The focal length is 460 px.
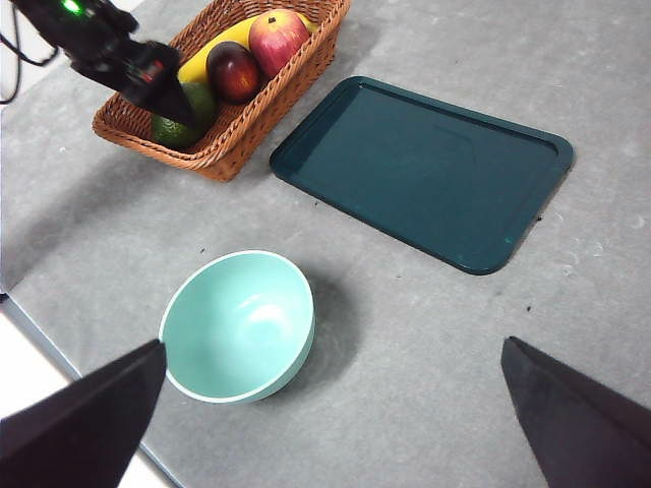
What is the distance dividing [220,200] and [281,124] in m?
0.120

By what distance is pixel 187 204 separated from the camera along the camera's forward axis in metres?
0.497

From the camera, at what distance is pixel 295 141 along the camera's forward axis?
507 millimetres

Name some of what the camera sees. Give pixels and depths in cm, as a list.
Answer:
- avocado [175, 131]: 49.9 cm
- basket [235, 142]: 45.2 cm
- dark green tray [422, 168]: 44.7 cm

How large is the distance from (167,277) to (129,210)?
114 millimetres

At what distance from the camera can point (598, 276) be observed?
35.4cm

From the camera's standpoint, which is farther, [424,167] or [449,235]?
[424,167]

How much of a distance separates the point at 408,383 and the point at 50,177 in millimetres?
509

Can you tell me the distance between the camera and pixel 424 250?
39.7 cm

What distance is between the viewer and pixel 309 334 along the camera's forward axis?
1.093ft

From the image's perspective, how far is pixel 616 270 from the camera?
1.158 ft

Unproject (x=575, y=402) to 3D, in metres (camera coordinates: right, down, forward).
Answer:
(0.047, 0.031, 0.090)

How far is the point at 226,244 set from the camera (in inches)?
17.93

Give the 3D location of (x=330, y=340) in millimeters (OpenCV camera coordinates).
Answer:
(-3, 80, 376)

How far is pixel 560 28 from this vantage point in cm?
51.6

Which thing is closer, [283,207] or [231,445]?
[231,445]

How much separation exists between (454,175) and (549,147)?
89 millimetres

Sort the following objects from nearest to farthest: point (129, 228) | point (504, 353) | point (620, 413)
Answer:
point (620, 413)
point (504, 353)
point (129, 228)
